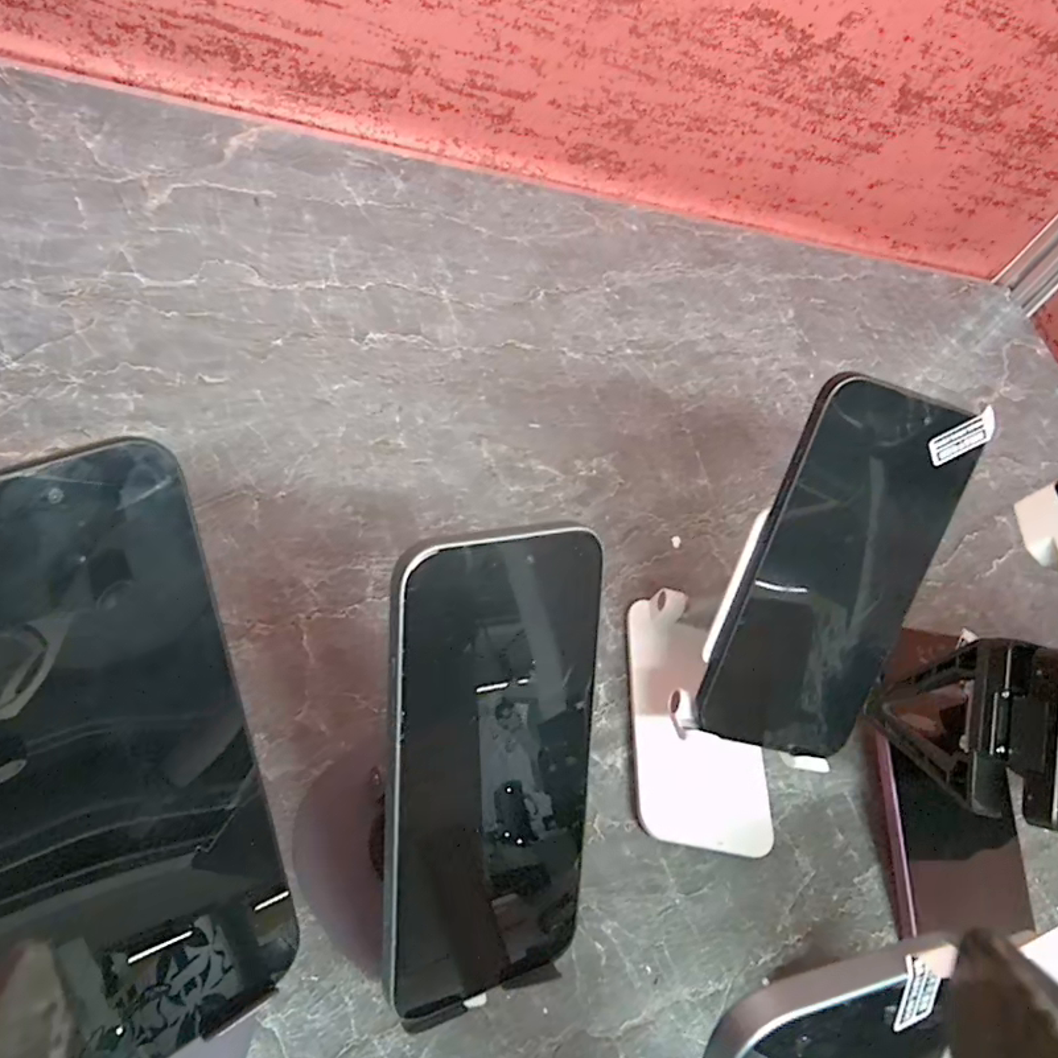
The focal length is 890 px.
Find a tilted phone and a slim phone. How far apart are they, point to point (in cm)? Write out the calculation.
Tilted phone: pixel (827, 571), depth ≈ 34.7 cm
Slim phone: pixel (490, 762), depth ≈ 27.4 cm
Offset across the image ≈ 13.8 cm
Depth offset = 34.7 − 27.4 = 7.3 cm
Distance = √(offset across the image² + depth offset²) = √(13.8² + 7.3²) = 15.6 cm
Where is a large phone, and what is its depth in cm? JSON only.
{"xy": [57, 705], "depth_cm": 20.3}
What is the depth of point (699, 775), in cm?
40.0
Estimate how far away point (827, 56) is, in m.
0.632
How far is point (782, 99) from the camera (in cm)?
65.5
